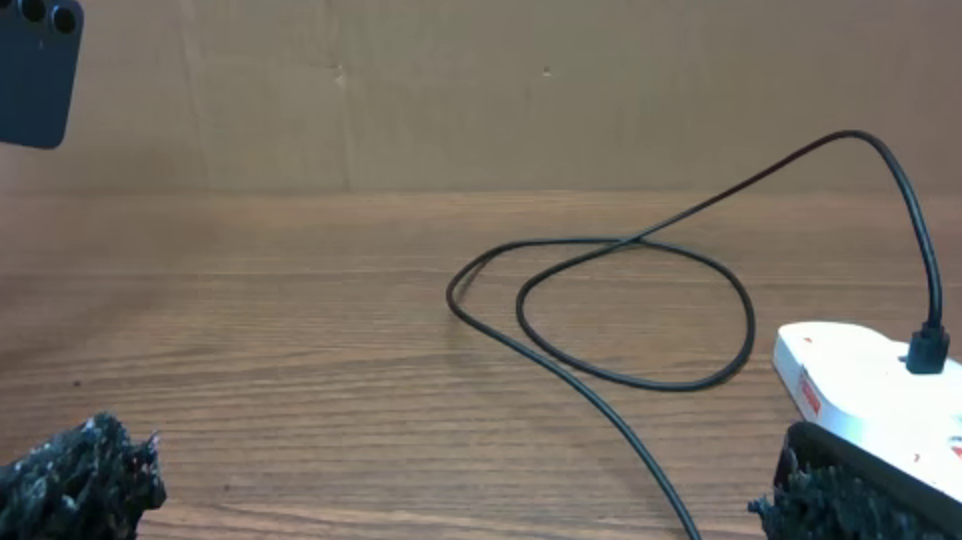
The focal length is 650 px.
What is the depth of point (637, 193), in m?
0.614
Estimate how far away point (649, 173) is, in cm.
61.6
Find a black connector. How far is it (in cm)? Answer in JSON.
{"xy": [931, 341], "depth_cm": 29.4}
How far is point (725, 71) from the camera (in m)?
0.571
